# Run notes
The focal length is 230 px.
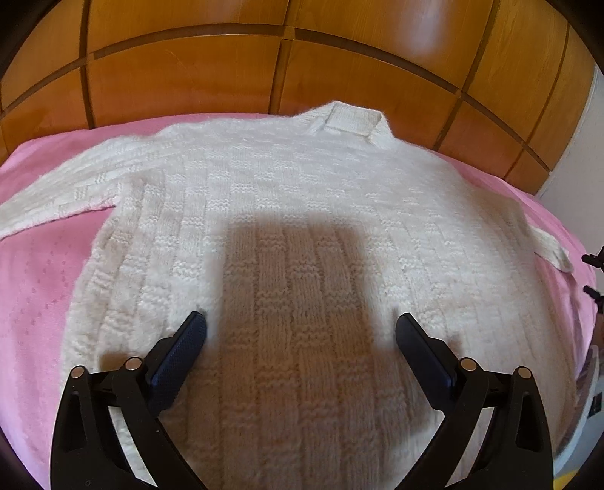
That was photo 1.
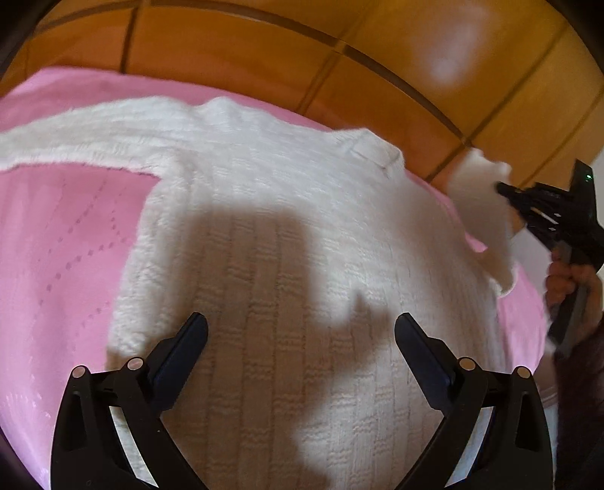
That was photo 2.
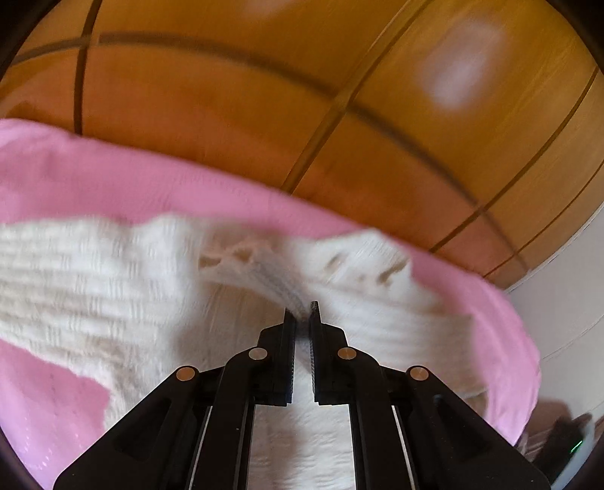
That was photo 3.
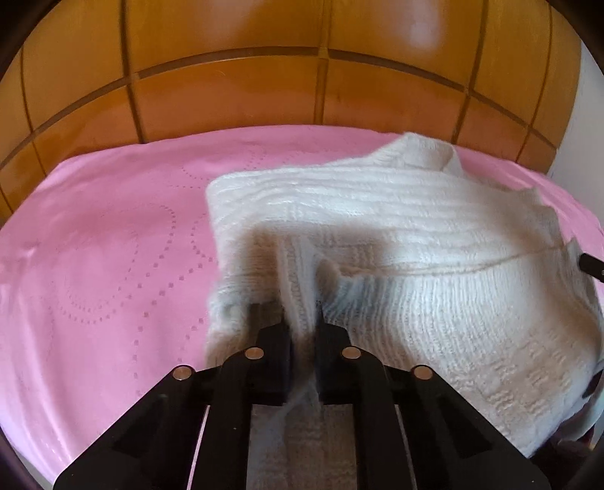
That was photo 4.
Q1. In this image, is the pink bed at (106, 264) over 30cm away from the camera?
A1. nope

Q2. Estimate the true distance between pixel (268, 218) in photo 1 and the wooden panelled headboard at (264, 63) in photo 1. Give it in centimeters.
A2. about 32.6cm

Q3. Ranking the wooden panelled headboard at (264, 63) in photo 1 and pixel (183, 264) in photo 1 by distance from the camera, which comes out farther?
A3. the wooden panelled headboard at (264, 63) in photo 1

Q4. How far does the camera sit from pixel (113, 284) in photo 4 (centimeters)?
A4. about 14.0cm

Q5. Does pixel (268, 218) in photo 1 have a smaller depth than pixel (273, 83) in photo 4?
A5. yep

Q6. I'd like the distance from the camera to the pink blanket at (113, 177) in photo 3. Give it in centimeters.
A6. about 20.1cm

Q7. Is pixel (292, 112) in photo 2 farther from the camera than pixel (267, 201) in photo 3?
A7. yep

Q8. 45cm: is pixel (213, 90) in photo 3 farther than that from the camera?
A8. nope

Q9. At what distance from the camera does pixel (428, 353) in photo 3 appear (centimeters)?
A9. about 24.5cm

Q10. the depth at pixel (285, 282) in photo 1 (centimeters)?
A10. about 13.2cm

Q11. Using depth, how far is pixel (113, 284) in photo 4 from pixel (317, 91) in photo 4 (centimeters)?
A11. about 45.1cm

